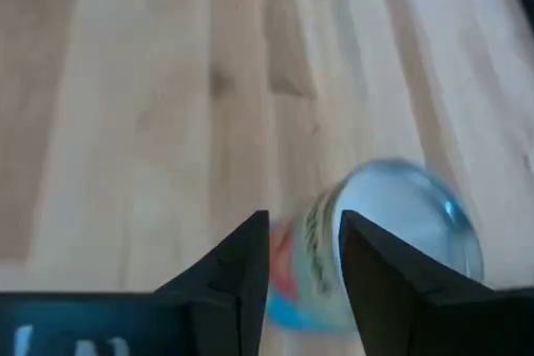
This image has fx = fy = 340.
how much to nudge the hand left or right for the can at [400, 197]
Right 3.9 cm.

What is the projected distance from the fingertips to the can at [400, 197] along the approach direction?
2.3 cm.

